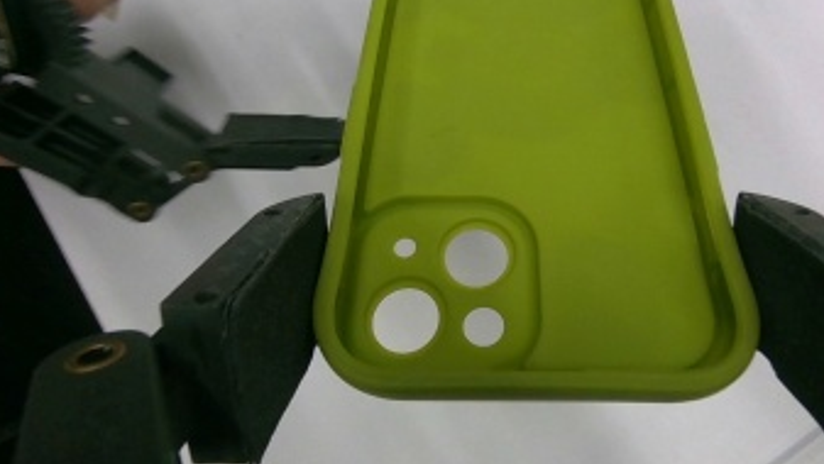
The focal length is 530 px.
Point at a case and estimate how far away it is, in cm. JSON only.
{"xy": [541, 118], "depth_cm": 12.4}
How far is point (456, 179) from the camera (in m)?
0.107
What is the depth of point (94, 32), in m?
0.262
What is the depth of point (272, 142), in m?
0.169
